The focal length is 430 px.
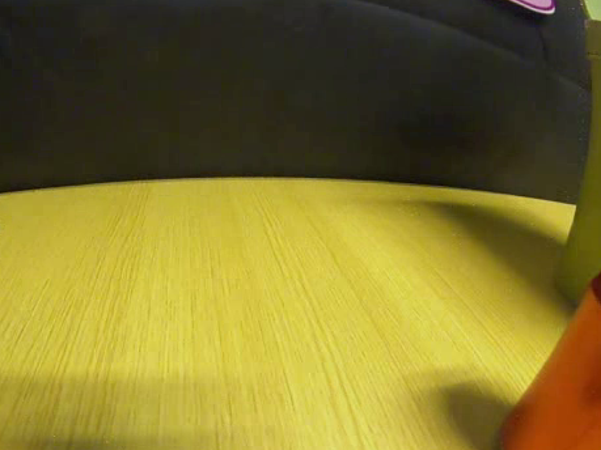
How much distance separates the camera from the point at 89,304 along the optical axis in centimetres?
23.2

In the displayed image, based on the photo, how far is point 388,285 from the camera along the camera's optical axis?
302mm

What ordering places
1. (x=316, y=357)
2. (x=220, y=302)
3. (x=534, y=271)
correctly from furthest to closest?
(x=534, y=271) → (x=220, y=302) → (x=316, y=357)

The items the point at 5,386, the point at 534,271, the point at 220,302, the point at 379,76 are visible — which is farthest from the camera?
the point at 379,76

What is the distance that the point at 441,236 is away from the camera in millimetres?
408

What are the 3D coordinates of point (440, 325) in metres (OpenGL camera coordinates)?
(0.096, -0.068, -0.263)

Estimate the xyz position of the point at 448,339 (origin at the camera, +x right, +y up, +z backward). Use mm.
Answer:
(98, -75, -248)

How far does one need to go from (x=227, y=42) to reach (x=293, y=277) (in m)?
0.26

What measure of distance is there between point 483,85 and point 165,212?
0.41 metres

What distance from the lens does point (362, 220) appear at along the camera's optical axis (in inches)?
16.44

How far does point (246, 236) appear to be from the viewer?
0.35 m

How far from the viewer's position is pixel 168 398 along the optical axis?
16.9cm

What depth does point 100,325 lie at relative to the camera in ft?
0.70

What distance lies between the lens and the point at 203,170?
1.529ft

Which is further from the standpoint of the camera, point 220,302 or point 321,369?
point 220,302

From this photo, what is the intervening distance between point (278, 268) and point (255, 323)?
7.4cm

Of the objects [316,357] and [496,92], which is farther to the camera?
[496,92]

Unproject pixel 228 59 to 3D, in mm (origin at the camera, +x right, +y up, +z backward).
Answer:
(-57, 187, -381)

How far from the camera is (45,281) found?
0.823 ft

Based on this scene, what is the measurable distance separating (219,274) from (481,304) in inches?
7.83

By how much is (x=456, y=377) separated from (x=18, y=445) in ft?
0.75

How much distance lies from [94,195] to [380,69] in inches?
13.76

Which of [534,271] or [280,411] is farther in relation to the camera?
[534,271]
